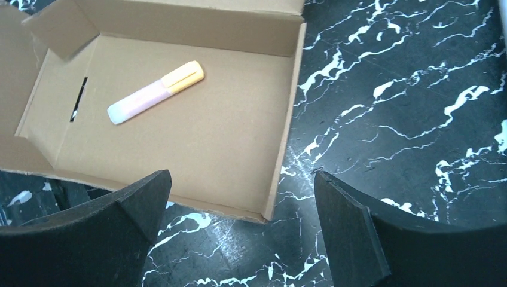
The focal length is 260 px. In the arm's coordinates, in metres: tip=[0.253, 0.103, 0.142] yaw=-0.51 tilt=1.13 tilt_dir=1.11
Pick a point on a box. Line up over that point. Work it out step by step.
Box: pixel (210, 134)
Spot straight below the gripper: (257, 192)
Error right in the picture ~ -0.052 m
Error up in the picture ~ 0.065 m
Picture right, in the arm's axes = (cos(yaw), sin(yaw)) = (cos(-0.51), sin(-0.51)) = (0.873, -0.488)
Picture up, in the arm's axes = (-sin(yaw), cos(yaw)) = (0.488, 0.873)
Move = error right * picture right + error up * picture up = -0.052 * (0.873, -0.488) + 0.065 * (0.488, 0.873) = (-0.014, 0.082) m
Target = tip + move = (0.253, 0.103) + (-0.014, 0.082) = (0.239, 0.185) m
Distance to move = sqrt((-0.014)**2 + 0.082**2) = 0.083 m
Lined up to begin with (within 0.02 m)? 0.083 >= 0.02, so no
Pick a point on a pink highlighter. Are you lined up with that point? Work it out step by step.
Pink highlighter: pixel (187, 75)
Spot straight below the gripper: (257, 192)
Error right in the picture ~ -0.077 m
Error up in the picture ~ 0.131 m
Picture right, in the arm's axes = (cos(yaw), sin(yaw)) = (cos(-0.51), sin(-0.51)) = (0.873, -0.488)
Picture up, in the arm's axes = (-sin(yaw), cos(yaw)) = (0.488, 0.873)
Move = error right * picture right + error up * picture up = -0.077 * (0.873, -0.488) + 0.131 * (0.488, 0.873) = (-0.003, 0.152) m
Target = tip + move = (0.253, 0.103) + (-0.003, 0.152) = (0.250, 0.255) m
Distance to move = sqrt((-0.003)**2 + 0.152**2) = 0.152 m
Lined up (within 0.02 m)? 0.152 >= 0.02, so no
